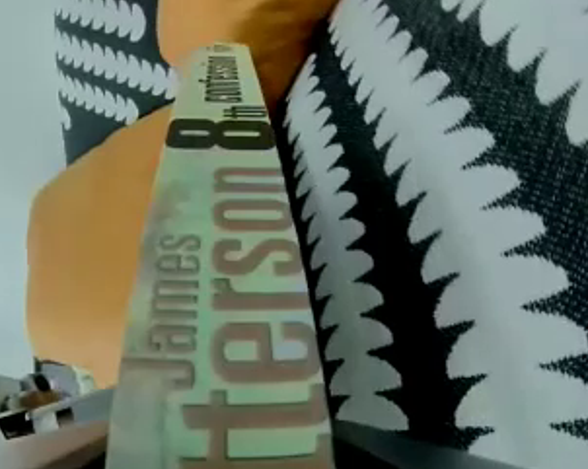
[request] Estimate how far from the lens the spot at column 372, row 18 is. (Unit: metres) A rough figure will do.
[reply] 0.16
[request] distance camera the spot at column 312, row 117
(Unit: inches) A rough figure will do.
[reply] 8
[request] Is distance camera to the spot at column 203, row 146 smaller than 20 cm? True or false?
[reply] true
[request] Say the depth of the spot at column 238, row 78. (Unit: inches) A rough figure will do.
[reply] 6
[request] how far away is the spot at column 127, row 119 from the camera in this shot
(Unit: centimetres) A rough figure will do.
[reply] 40
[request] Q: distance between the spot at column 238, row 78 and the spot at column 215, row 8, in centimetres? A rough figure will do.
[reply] 8
